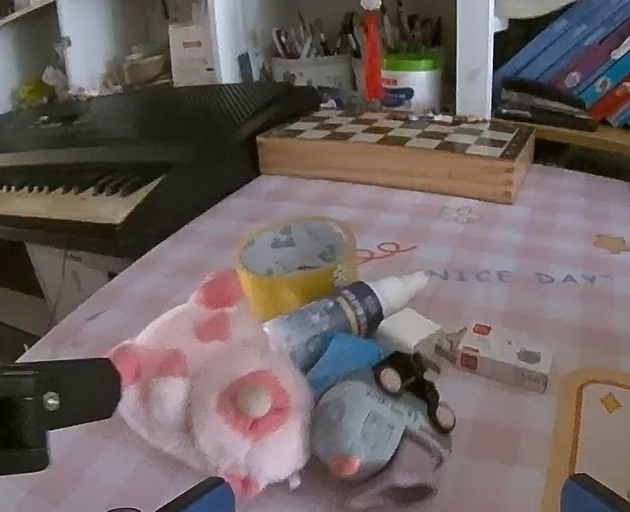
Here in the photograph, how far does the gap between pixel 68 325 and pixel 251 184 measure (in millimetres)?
270

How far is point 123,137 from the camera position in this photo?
71.8cm

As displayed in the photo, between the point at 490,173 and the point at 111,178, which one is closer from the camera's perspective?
the point at 490,173

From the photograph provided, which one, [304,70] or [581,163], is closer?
[581,163]

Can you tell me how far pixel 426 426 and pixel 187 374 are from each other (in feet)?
0.34

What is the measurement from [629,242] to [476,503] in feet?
1.03

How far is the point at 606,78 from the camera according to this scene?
22.77 inches

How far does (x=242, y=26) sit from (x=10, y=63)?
2.521 ft

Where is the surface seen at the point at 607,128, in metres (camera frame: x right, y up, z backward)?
(0.360, 0.178, -0.595)

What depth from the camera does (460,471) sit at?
230mm

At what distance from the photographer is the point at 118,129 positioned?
29.55 inches

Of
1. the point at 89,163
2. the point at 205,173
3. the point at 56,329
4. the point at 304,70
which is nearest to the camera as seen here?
the point at 56,329

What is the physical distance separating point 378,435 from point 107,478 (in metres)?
0.15

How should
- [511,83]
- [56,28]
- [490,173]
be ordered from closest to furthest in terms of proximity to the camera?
[490,173] < [511,83] < [56,28]

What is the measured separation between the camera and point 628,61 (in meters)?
0.55

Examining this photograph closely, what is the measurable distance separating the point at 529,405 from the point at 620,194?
1.174ft

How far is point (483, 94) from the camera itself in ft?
1.95

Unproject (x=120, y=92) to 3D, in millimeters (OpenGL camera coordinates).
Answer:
(-361, 309, -909)

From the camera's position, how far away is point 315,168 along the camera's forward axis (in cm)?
57.4

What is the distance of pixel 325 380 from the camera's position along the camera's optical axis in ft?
0.89

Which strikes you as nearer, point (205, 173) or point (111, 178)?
point (205, 173)

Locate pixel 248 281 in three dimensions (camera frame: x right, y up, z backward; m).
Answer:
(-0.043, -0.016, -0.340)

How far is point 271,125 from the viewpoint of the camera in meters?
0.64
